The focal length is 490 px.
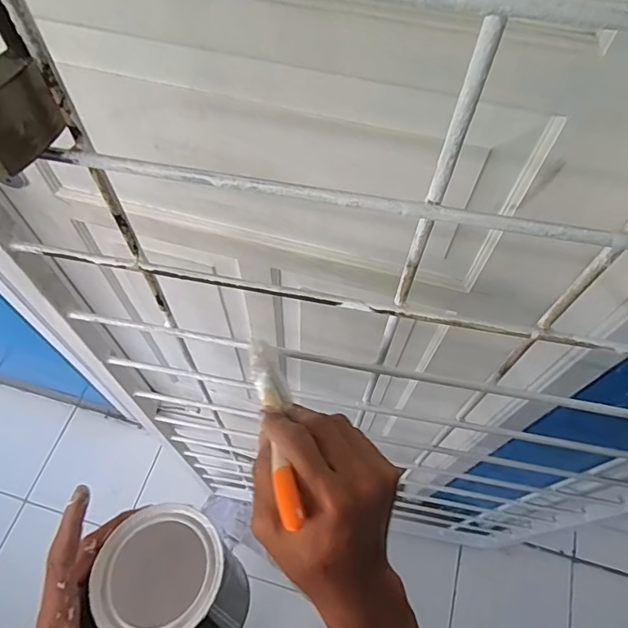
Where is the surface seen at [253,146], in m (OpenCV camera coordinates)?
(-0.068, -0.189, 0.549)

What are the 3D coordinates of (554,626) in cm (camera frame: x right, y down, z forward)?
(61.8, 80.2, 125.1)

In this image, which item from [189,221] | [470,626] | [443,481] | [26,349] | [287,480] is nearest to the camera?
[287,480]

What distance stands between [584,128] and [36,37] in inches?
15.67

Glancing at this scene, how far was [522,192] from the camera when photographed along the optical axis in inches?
18.82

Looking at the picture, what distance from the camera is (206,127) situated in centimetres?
54.1

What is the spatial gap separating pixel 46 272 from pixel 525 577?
141.3 centimetres

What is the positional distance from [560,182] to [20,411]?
5.479ft

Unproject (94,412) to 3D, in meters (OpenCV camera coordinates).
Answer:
(-0.671, 0.300, 1.485)

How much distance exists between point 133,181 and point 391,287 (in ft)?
1.237

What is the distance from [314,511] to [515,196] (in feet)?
1.218

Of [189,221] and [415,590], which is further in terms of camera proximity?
[415,590]

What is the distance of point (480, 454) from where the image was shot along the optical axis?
2.853 feet

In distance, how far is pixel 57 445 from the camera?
4.778 ft

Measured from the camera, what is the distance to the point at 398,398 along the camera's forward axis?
975 millimetres

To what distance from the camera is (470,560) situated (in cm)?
134.5

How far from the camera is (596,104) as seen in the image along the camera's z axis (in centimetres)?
38.4

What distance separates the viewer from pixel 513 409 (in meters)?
0.685

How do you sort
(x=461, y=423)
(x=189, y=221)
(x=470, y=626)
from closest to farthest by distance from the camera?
1. (x=461, y=423)
2. (x=189, y=221)
3. (x=470, y=626)

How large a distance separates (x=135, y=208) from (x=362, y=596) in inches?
22.81

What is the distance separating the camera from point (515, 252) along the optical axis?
21.14 inches

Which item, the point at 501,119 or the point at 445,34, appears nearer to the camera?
the point at 445,34

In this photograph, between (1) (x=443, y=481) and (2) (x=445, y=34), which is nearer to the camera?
(2) (x=445, y=34)
